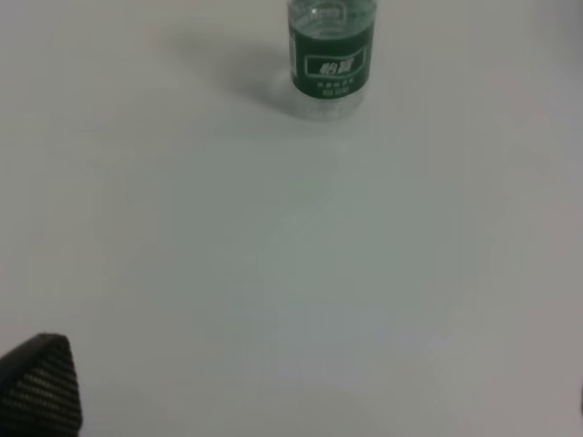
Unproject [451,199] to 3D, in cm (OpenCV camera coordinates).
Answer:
(10.9, -1.3, 42.4)

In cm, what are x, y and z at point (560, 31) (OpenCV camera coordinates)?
(23.0, -16.0, 53.7)

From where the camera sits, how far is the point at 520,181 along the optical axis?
433 millimetres

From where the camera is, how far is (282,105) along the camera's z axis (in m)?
0.485

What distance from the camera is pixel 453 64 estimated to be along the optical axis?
510 mm

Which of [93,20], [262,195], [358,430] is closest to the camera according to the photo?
[358,430]

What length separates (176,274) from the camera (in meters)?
0.386

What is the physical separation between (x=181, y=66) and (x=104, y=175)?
0.127 meters

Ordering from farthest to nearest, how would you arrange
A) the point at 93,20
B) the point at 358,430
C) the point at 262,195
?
the point at 93,20, the point at 262,195, the point at 358,430

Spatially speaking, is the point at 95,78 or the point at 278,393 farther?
the point at 95,78

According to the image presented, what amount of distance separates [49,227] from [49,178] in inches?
1.78

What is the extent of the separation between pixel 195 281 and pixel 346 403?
0.391 feet

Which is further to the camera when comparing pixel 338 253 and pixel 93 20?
pixel 93 20

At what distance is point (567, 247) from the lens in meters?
0.398

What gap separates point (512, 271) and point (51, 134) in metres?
0.339

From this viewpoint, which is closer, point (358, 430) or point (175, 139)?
point (358, 430)

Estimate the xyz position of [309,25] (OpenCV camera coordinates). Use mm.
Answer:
(12, -126, 407)

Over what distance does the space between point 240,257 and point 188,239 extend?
38 mm

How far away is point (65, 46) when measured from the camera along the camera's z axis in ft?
1.744

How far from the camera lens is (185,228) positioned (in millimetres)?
409

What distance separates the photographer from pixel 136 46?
0.531 m

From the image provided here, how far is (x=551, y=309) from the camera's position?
37.0 cm

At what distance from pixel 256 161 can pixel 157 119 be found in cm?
8.8
